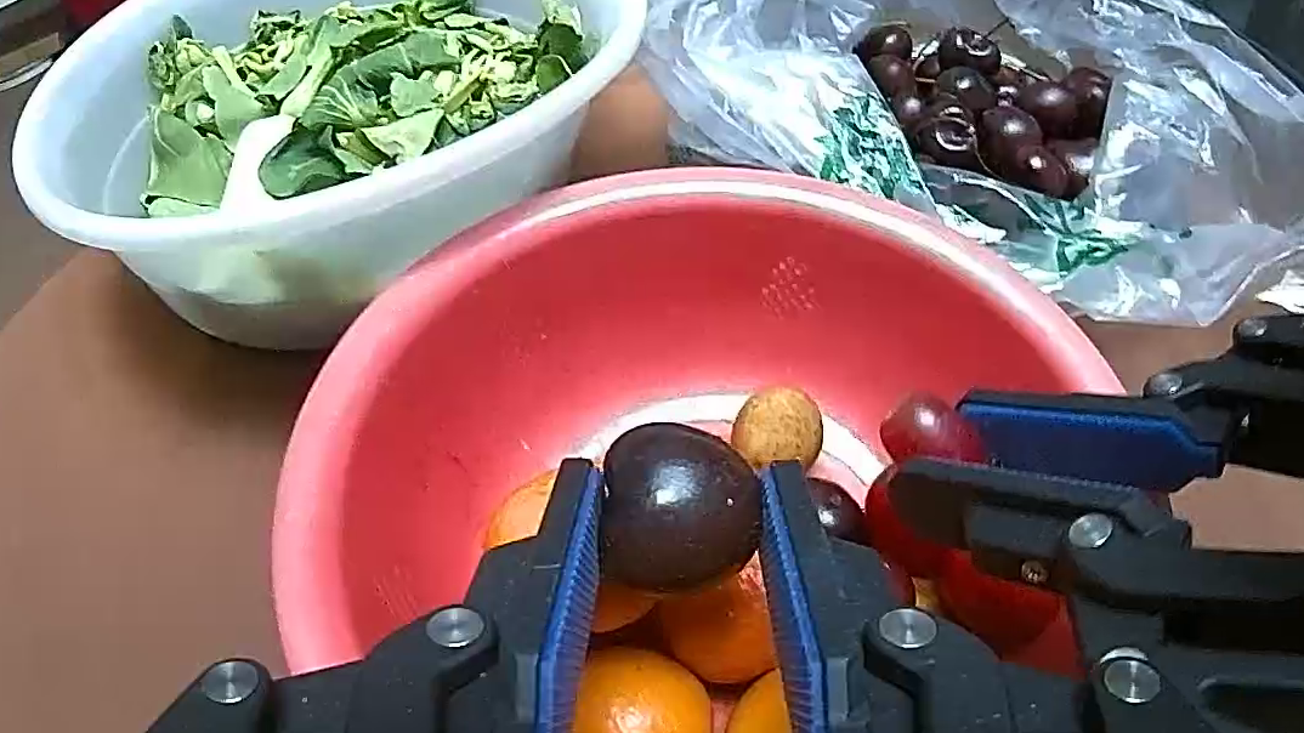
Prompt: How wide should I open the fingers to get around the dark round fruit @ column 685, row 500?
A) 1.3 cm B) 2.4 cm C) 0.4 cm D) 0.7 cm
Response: B)

